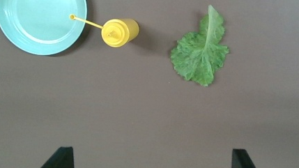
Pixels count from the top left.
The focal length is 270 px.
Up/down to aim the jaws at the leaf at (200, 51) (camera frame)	up
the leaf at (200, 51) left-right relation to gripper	right
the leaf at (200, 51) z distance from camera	58.9 centimeters
